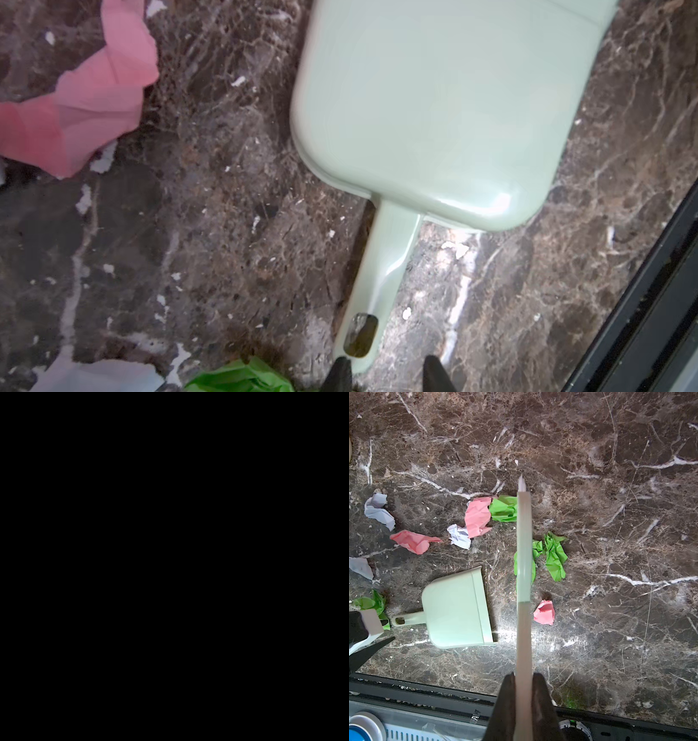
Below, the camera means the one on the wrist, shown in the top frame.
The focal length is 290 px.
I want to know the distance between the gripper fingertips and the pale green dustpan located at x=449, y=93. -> approx. 3.8 inches
